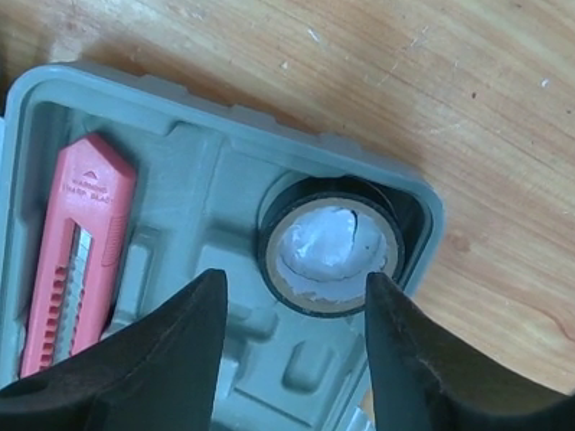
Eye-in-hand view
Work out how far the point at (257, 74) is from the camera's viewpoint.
16.4 cm
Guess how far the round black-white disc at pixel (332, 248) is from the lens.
17.2 cm
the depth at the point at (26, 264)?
17.6 cm
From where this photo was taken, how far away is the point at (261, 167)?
16.9 cm
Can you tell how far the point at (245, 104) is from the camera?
16.8 cm
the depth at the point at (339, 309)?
17.1 cm
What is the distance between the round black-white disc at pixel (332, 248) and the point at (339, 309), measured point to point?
1.9 cm
